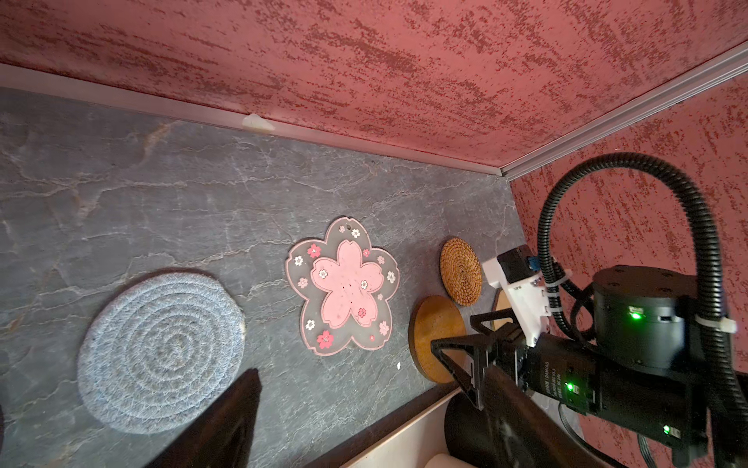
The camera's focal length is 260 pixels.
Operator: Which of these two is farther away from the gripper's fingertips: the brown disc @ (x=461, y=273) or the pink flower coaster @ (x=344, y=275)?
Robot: The brown disc.
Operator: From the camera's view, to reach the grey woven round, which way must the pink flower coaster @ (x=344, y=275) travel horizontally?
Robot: Left.
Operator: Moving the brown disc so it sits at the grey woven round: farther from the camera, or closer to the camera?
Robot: Closer.
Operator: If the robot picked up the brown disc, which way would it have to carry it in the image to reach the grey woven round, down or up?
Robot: Down.
